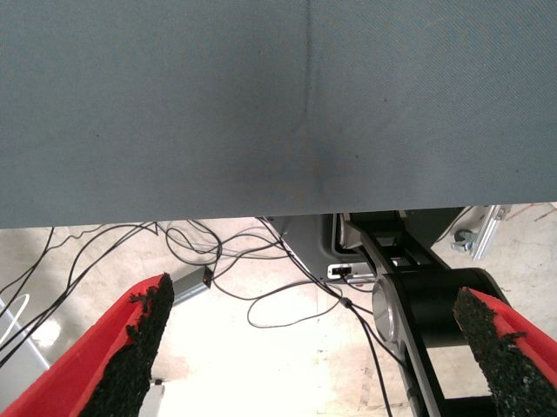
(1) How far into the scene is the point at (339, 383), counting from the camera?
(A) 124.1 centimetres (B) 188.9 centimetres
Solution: B
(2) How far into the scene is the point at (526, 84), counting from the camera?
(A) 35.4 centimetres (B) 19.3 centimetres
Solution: B
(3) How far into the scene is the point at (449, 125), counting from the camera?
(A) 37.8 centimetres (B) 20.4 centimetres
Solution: B
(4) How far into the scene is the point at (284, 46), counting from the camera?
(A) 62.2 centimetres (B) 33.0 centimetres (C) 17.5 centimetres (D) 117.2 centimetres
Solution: C
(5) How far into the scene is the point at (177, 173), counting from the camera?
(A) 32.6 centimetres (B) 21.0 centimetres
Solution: B
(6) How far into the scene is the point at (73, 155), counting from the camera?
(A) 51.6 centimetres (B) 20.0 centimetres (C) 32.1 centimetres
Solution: B
